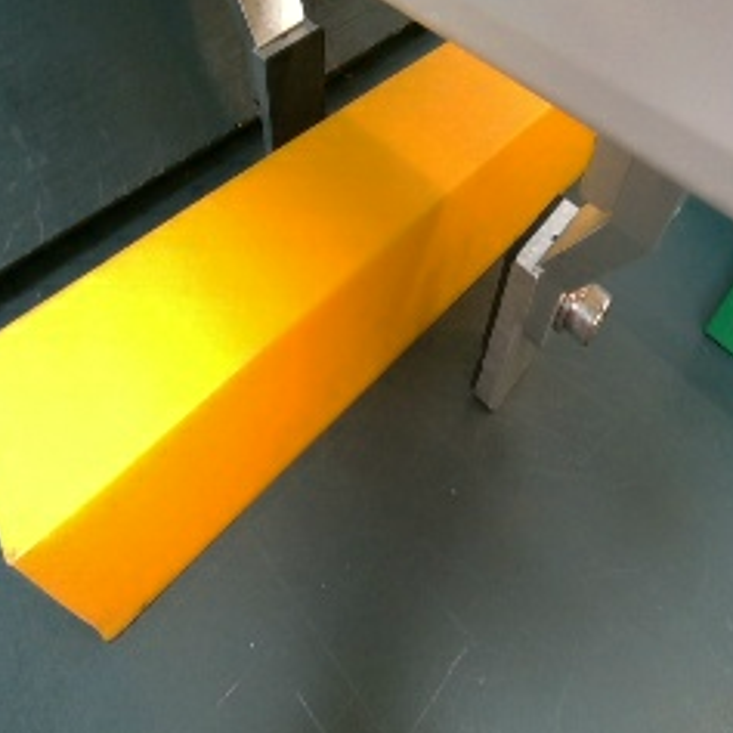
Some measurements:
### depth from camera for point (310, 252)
103 mm

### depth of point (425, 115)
128 mm

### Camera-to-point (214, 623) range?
102 mm

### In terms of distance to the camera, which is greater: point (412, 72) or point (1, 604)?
Point (412, 72)

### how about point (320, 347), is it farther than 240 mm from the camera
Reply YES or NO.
NO

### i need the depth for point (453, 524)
115 mm

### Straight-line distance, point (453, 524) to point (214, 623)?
56 mm

